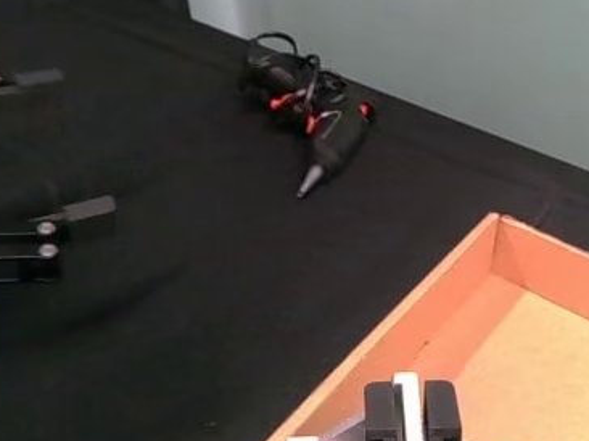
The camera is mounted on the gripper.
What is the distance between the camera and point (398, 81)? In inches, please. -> 34.9 in.
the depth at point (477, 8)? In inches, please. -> 28.8 in.
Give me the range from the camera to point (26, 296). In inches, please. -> 14.1 in.
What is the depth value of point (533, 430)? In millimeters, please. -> 273 mm.
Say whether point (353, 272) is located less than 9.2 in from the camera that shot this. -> No.
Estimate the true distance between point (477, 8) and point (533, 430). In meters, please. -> 0.586 m.
